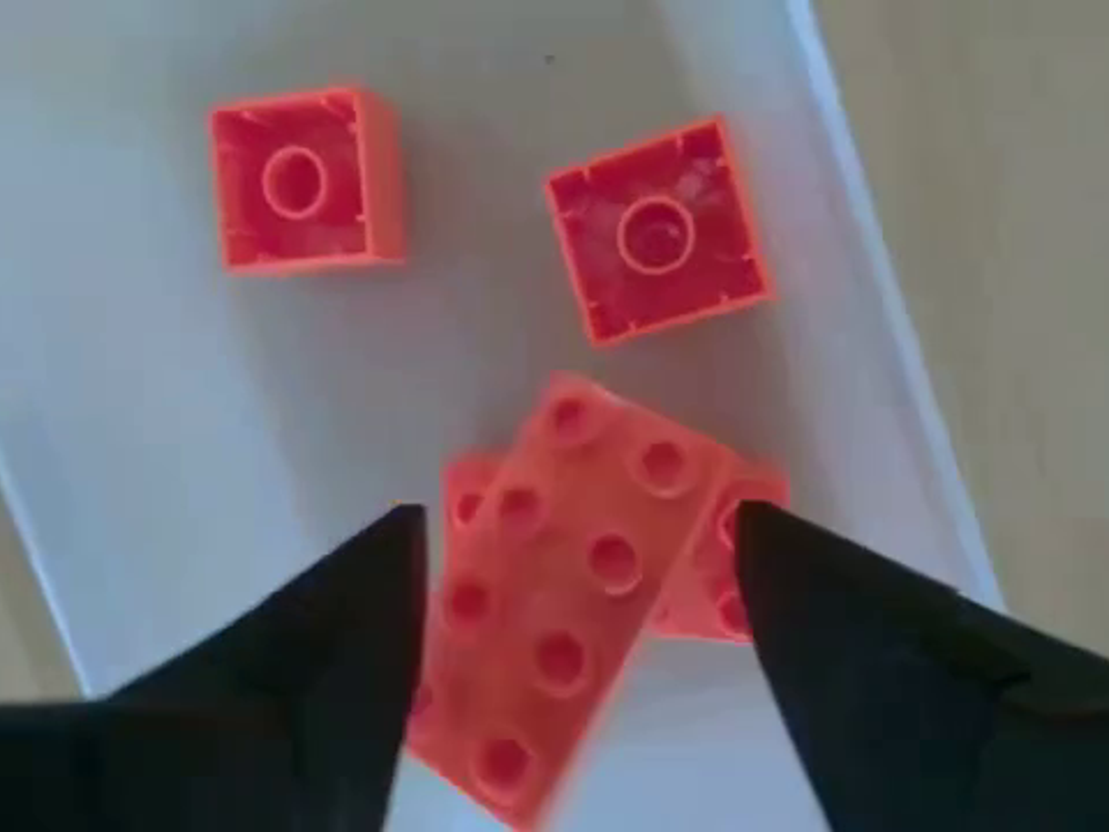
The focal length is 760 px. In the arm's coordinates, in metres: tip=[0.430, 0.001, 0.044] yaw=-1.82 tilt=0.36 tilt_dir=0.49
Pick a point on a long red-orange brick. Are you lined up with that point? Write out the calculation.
Long red-orange brick: pixel (569, 588)
Where the gripper would land: (598, 524)
Offset right in the image ≈ -0.005 m
Offset up in the image ≈ -0.010 m
Image right, in the arm's axes = (cos(yaw), sin(yaw)) = (cos(-1.82), sin(-1.82)) = (-0.247, -0.969)
Image up, in the arm's axes = (-sin(yaw), cos(yaw)) = (0.969, -0.247)
Move = offset right × image right + offset up × image up = -0.005 × (-0.247, -0.969) + (-0.010) × (0.969, -0.247) = (-0.008, 0.007) m
New position = tip + move = (0.430, 0.001) + (-0.008, 0.007) = (0.422, 0.008) m
Length of the move = √((-0.008)² + 0.007²) = 0.011 m
Lined up (within 0.02 m)? 0.011 < 0.02, so yes
